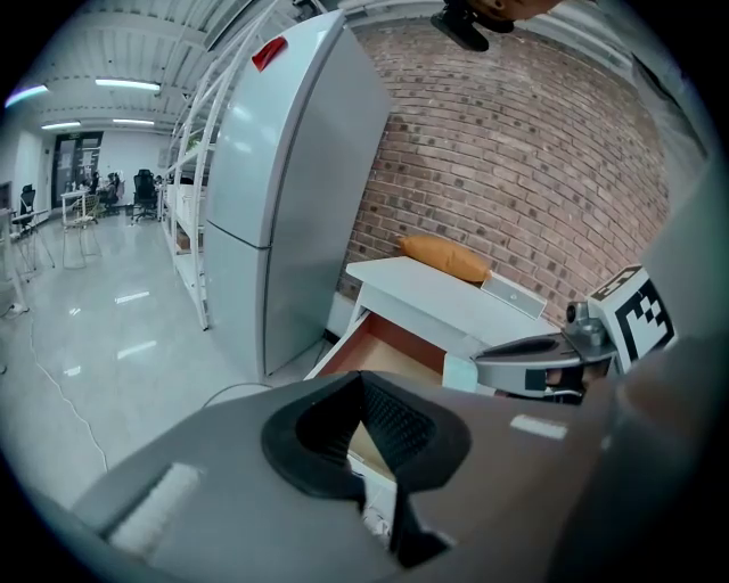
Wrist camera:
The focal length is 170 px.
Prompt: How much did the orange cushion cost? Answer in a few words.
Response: Can't tell from the photo.

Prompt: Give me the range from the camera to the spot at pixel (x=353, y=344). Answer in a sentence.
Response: The estimated depth of the spot at pixel (x=353, y=344) from the camera is 42.3 centimeters.

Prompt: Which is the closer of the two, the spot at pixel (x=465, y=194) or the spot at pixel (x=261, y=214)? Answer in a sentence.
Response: Measured from the camera, the closer of the spot at pixel (x=465, y=194) and the spot at pixel (x=261, y=214) is the spot at pixel (x=261, y=214).

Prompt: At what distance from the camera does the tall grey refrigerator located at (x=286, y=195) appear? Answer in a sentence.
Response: From the viewpoint of this photo, the tall grey refrigerator located at (x=286, y=195) is 44.5 centimeters away.

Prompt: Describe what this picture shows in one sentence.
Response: A fisheye view past a gripper's black fingers shows a white table with an open drawer against a brick wall, beside a tall refrigerator, with an office area in the background.

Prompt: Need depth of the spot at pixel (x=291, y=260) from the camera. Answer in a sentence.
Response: The picture puts the spot at pixel (x=291, y=260) at a depth of 58.9 centimeters.

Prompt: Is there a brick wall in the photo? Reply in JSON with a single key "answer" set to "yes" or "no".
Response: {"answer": "yes"}

